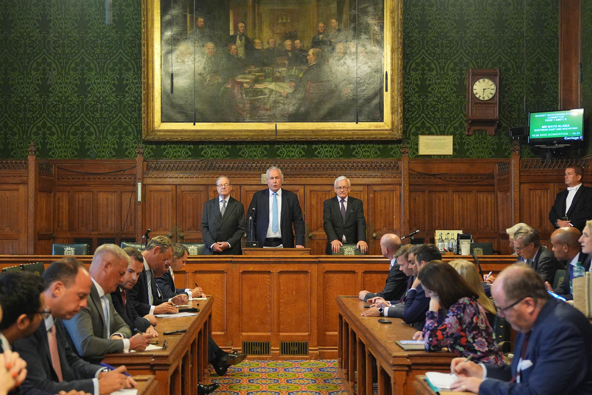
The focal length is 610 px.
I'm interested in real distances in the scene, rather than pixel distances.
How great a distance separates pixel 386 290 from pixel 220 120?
5425 mm

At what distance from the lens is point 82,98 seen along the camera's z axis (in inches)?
397

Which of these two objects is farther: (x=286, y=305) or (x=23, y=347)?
(x=286, y=305)

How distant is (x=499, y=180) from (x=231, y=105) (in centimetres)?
452

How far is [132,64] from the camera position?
33.1ft

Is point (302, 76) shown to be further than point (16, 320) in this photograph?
Yes

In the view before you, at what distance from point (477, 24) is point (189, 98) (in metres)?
4.96

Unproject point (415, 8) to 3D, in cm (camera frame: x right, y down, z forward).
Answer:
(200, -315, 1015)

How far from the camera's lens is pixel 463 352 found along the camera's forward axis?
11.0ft

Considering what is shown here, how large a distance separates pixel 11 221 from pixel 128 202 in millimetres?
1787

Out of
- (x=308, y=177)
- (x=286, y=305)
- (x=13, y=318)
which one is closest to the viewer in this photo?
(x=13, y=318)

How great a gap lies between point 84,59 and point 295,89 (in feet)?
11.7

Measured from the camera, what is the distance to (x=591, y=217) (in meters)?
8.14

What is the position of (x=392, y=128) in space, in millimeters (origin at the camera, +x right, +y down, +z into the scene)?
(1590, -1126, 10002)

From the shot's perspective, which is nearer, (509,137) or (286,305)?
(286,305)

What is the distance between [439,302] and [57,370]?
2065 mm

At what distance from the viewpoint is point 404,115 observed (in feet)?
33.4

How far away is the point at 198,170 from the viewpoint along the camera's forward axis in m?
9.89

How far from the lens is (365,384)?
4.69 metres

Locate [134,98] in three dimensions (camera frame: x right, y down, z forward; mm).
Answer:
(-2698, -1650, 10122)

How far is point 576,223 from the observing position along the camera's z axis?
8198 millimetres

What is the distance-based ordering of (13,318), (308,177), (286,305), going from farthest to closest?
(308,177), (286,305), (13,318)

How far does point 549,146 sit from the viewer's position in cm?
945
